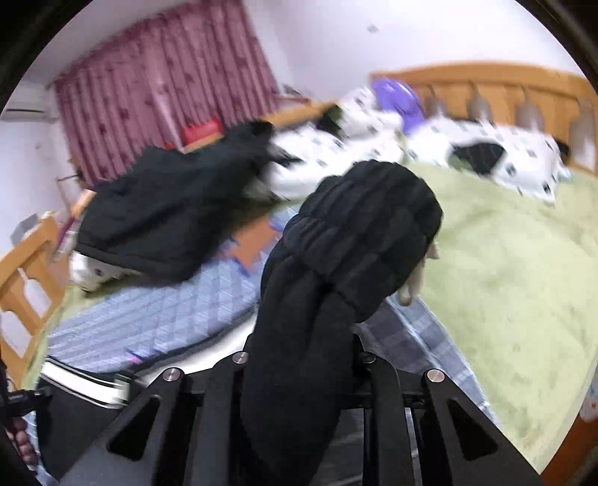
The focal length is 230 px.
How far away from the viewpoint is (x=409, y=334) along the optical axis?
209 mm

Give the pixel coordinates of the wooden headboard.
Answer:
(486, 86)

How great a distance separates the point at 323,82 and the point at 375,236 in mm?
2044

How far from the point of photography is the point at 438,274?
264 mm

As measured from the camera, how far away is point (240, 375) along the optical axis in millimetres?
72

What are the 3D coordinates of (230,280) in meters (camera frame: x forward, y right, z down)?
(0.391, -0.127, 0.045)

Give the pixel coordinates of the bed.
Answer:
(505,268)

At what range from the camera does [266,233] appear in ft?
1.466

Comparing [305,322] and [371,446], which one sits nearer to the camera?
[371,446]

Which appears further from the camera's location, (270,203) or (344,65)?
(344,65)

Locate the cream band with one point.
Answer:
(82,381)

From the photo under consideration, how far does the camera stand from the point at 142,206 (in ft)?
1.377

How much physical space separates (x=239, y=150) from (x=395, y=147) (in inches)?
20.62

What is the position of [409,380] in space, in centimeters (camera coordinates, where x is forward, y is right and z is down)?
(6.6, 3.7, 4.4)

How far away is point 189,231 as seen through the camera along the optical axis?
0.416m

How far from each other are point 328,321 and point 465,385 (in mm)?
172

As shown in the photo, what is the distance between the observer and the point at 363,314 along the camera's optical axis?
0.081 metres

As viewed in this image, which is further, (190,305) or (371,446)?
(190,305)

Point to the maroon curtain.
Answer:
[164,78]

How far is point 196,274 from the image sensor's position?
1.417ft

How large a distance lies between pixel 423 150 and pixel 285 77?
2.087m
